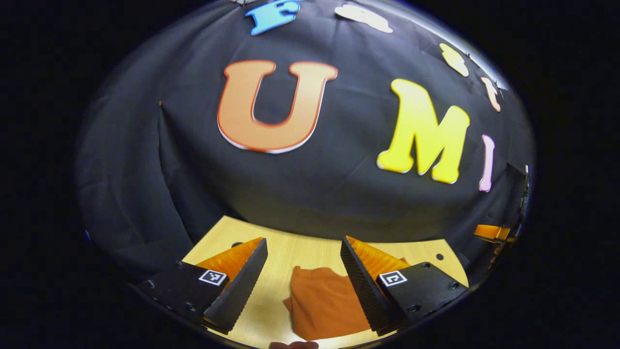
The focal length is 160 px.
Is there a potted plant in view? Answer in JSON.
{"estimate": false}
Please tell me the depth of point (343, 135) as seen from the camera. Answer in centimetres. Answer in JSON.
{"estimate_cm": 34.4}
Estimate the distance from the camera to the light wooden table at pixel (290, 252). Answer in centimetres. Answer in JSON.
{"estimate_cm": 48.7}
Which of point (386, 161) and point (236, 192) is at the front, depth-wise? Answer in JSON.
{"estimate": "point (386, 161)"}
